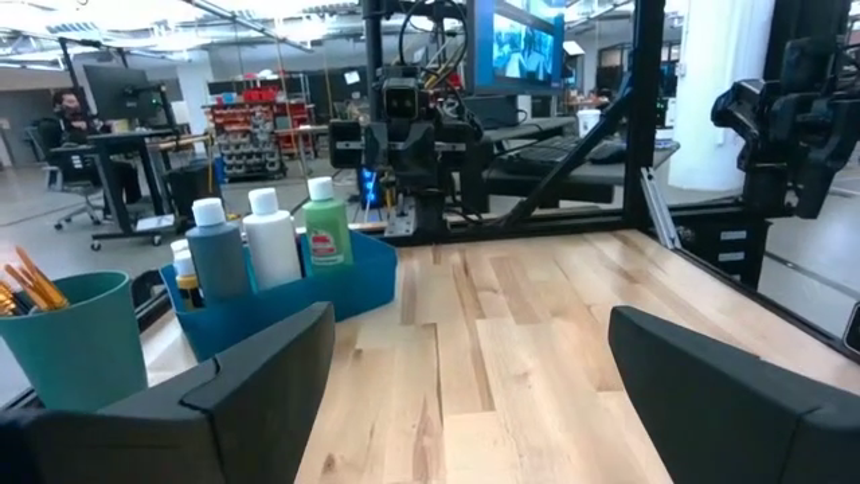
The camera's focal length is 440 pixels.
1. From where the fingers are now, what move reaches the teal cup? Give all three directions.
Left 28.1 cm / down 12.4 cm / forward 18.1 cm
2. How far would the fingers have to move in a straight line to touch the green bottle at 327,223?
Around 39.0 cm
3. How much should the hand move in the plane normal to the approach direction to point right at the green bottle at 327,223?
Left 12.8 cm / down 8.4 cm
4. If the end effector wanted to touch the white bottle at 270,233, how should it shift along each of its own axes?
Left 18.1 cm / down 8.6 cm / forward 33.1 cm
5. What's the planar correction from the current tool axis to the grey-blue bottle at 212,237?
Left 22.5 cm / down 7.9 cm
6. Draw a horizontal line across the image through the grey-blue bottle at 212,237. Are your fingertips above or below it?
Below
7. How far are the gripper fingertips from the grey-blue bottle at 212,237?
Around 38.2 cm
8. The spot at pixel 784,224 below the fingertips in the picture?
No
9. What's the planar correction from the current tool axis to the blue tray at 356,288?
Left 9.1 cm / down 13.9 cm
